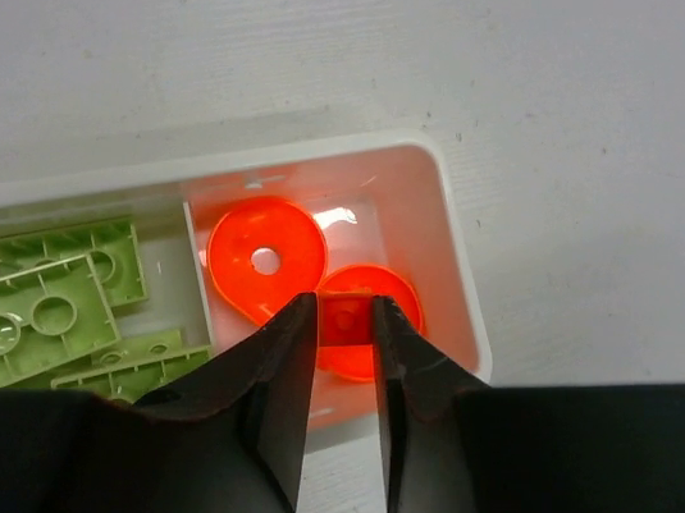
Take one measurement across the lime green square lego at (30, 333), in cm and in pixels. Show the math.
Actual span ≈ 3.1 cm
Opposite edges: (13, 275), (42, 371)
Span in the image = √((42 - 13)² + (371 - 275)²) = 100 px
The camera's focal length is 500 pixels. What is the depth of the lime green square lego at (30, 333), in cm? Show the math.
Distance = focal length × actual span / span in the image = 500 × 3.1 / 100 = 15.5 cm
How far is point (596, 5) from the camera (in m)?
0.279
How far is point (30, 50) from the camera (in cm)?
20.5
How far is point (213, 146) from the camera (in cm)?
22.0
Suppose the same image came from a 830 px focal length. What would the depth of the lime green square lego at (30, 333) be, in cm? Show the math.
Distance = focal length × actual span / span in the image = 830 × 3.1 / 100 = 25.7 cm
